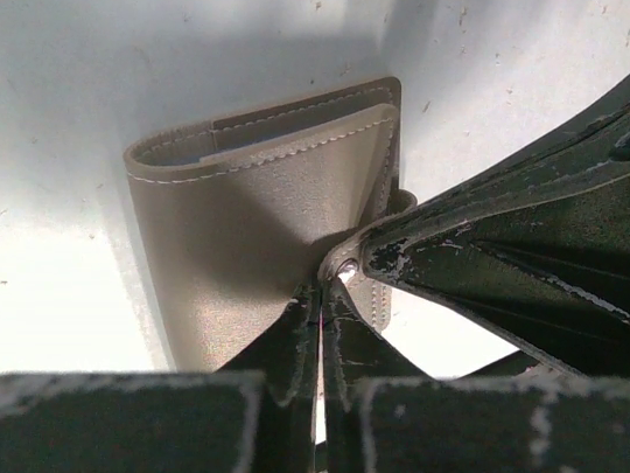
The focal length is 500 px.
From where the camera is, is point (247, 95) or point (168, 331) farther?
point (168, 331)

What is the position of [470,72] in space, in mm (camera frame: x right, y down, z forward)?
(51, -54, 162)

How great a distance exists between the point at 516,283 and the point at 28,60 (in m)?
0.12

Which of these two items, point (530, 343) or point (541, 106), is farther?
point (541, 106)

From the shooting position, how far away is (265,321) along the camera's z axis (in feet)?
0.48

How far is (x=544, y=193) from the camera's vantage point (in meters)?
0.11

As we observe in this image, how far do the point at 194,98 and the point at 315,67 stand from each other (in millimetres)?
34

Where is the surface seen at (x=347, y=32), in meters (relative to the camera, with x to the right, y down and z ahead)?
(0.008, -0.054, 0.131)

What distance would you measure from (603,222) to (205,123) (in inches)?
3.81

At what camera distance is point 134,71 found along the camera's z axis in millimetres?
109

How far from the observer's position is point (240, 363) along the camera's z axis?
8.6 cm

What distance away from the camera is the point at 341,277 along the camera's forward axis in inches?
5.84

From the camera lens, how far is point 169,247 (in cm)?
12.3

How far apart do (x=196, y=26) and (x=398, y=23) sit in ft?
0.19

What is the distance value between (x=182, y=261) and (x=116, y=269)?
0.02m

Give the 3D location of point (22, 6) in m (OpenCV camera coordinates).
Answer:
(-0.054, -0.043, 0.093)

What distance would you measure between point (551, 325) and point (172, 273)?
0.10 metres

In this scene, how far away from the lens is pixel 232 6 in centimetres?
11.2

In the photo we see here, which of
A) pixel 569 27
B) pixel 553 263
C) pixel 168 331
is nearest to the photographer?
pixel 553 263

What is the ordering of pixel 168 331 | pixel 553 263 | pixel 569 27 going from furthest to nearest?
pixel 569 27 → pixel 168 331 → pixel 553 263

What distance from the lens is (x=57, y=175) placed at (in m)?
0.11

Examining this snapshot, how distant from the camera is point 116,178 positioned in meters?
0.12

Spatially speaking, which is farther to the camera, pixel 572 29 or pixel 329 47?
pixel 572 29
